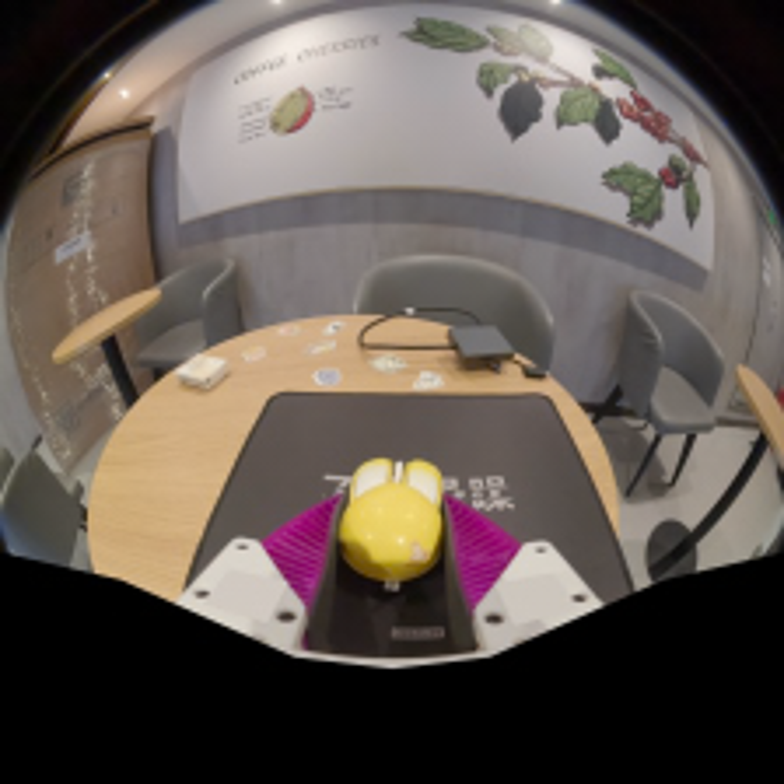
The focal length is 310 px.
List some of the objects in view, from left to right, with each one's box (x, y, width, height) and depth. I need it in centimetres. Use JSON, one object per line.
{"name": "small wooden table", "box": [88, 315, 532, 283], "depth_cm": 22.8}
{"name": "gray chair", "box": [133, 259, 109, 112], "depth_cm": 148.3}
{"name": "white small box", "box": [175, 354, 53, 34], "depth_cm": 33.2}
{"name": "black desk mat", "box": [189, 392, 445, 210], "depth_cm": 24.1}
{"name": "white sticker", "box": [312, 368, 31, 17], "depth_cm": 35.5}
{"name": "gray chair", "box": [354, 256, 199, 115], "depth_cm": 100.8}
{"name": "white sticker", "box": [371, 354, 35, 20], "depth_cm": 37.4}
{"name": "white sticker", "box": [413, 371, 31, 17], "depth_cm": 34.8}

